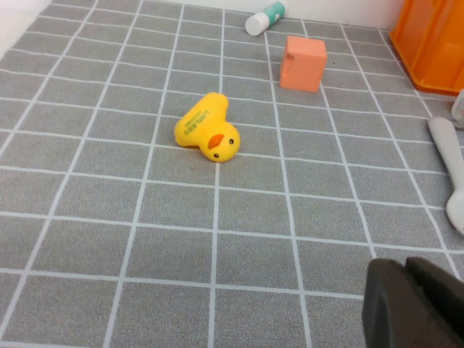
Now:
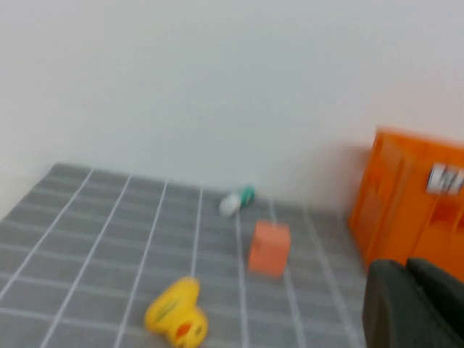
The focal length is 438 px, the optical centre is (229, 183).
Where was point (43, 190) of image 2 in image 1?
[49, 17]
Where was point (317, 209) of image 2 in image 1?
[356, 23]
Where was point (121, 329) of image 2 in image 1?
[152, 144]
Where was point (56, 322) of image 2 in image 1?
[84, 141]
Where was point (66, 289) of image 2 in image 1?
[89, 111]
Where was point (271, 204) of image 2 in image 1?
[303, 22]
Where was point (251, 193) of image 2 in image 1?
[281, 11]
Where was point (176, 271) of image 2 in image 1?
[203, 91]
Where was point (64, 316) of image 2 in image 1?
[91, 135]
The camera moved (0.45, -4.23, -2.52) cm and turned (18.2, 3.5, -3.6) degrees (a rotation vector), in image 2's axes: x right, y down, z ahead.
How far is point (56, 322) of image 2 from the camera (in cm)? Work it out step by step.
Match in image 1: (84, 141)
Lens distortion: small
Without the rotation = (84, 141) rotated by (-18.2, -3.5, 3.6) degrees = (49, 272)
Shift in y = 272 - 322 = -50 px
Pixels from centre = 272 - 183 = 89 px
Depth = (focal length * move down - pixels from centre * move ahead) / shift = (438 * (-4.23) - 89 * (-2.52)) / (-50) = (-1852.74 - (-224.28)) / (-50) = -1628.46 / (-50) = 32.6 cm
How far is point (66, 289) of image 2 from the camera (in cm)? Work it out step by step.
Match in image 1: (89, 111)
Lens distortion: small
Without the rotation = (89, 111) rotated by (-18.2, -3.5, 3.6) degrees = (60, 242)
Shift in y = 242 - 289 = -47 px
Pixels from centre = 242 - 183 = 59 px
Depth = (focal length * move down - pixels from centre * move ahead) / shift = (438 * (-4.23) - 59 * (-2.52)) / (-47) = (-1852.74 - (-148.68)) / (-47) = -1704.06 / (-47) = 36.3 cm
